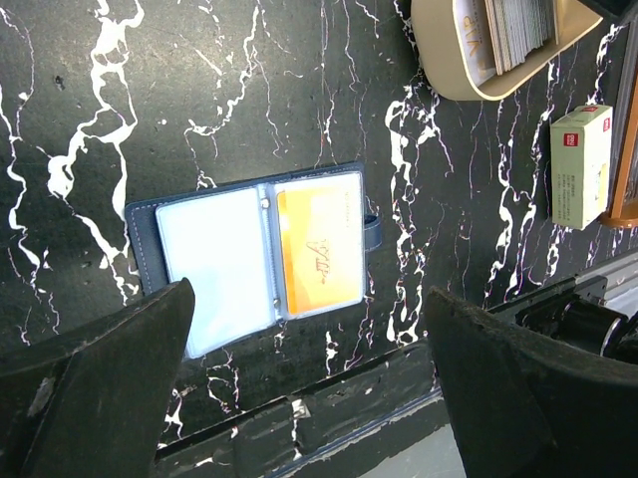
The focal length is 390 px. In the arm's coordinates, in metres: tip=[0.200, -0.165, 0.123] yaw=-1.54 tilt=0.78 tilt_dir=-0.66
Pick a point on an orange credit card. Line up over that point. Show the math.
Orange credit card: at (320, 218)
Going straight down, the gripper lands at: (219, 232)
Error right in the picture ≈ 0.065 m
Error up in the picture ≈ 0.001 m
Picture right, in the arm's axes = (cos(yaw), sin(yaw)) = (cos(-1.54), sin(-1.54)) = (0.031, -1.000)
Picture up, in the arm's axes = (-sin(yaw), cos(yaw)) = (1.000, 0.031)
Move = error right × picture right + error up × picture up = 0.065 × (0.031, -1.000) + 0.001 × (1.000, 0.031) = (0.003, -0.065) m
New position = tip + move = (0.200, -0.165) + (0.003, -0.065) = (0.203, -0.230) m
Length of the move = √(0.003² + (-0.065)²) = 0.065 m
Already lined up (within 0.02 m)? 0.065 ≥ 0.02, so no
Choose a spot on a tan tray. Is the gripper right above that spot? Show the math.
Tan tray: at (440, 42)
Going straight down, the gripper lands at: (219, 232)
Error right in the picture ≈ 0.148 m
Error up in the picture ≈ 0.113 m
Picture right, in the arm's axes = (cos(yaw), sin(yaw)) = (cos(-1.54), sin(-1.54)) = (0.031, -1.000)
Picture up, in the arm's axes = (-sin(yaw), cos(yaw)) = (1.000, 0.031)
Move = error right × picture right + error up × picture up = 0.148 × (0.031, -1.000) + 0.113 × (1.000, 0.031) = (0.118, -0.144) m
New position = tip + move = (0.200, -0.165) + (0.118, -0.144) = (0.318, -0.309) m
Length of the move = √(0.118² + (-0.144)²) = 0.186 m
Lined up (within 0.02 m)? 0.186 ≥ 0.02, so no
